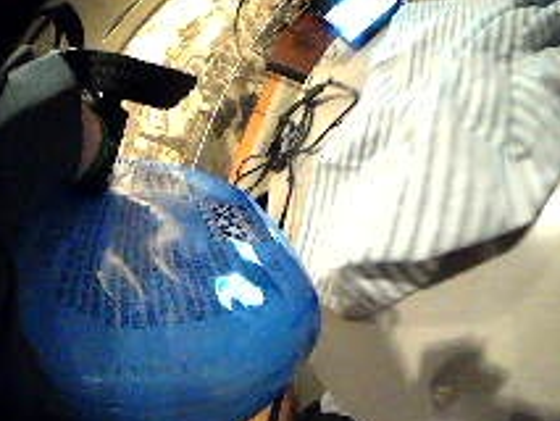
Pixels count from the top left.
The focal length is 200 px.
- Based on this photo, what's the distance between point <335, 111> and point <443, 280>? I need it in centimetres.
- They're about 27.1 centimetres apart.
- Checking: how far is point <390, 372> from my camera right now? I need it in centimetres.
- The depth is 10.3 centimetres.
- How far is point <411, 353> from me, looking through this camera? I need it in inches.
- About 3.7 inches from the camera.
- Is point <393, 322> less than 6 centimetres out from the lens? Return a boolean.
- False
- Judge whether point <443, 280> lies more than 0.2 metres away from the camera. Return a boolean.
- False
